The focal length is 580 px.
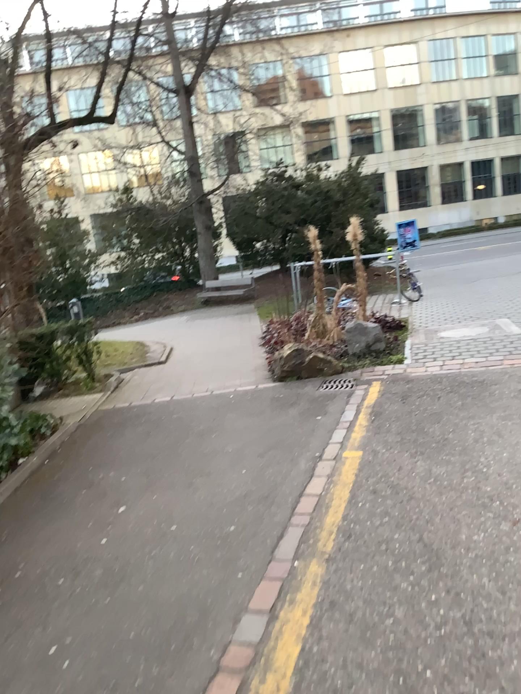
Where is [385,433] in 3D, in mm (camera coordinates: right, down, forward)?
(978, 733, 4461)

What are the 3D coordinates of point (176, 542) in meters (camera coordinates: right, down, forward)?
(-0.46, 1.12, 3.17)

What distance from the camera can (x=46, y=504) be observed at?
3.92 m

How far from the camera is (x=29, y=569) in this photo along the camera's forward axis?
121 inches

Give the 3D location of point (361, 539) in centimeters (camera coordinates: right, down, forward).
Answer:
(52, 102, 294)

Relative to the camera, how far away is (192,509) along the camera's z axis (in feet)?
11.7

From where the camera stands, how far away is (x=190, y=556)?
301 cm

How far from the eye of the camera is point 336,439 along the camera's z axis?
177 inches

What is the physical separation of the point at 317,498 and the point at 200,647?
1.36 metres

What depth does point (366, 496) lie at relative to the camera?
11.3 feet

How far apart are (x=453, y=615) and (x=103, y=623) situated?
1474mm

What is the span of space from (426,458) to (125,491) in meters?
2.08

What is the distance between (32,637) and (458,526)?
2.05 meters

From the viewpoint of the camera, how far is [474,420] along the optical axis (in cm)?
444

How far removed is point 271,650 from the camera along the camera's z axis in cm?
222

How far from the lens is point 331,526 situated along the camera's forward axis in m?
3.13
